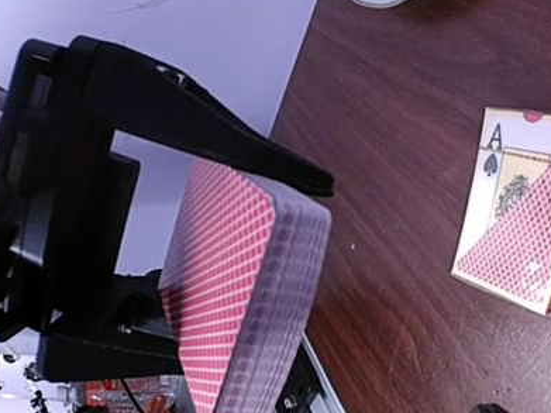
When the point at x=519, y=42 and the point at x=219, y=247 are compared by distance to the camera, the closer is the point at x=219, y=247.
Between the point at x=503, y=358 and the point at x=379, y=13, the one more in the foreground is the point at x=503, y=358.
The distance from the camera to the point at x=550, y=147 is nineteen centimetres.
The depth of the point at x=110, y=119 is thirteen centimetres.
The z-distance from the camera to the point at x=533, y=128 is twenty centimetres.
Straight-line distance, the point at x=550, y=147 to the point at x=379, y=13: twenty-one centimetres.
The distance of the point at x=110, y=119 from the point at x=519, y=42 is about twenty-two centimetres.
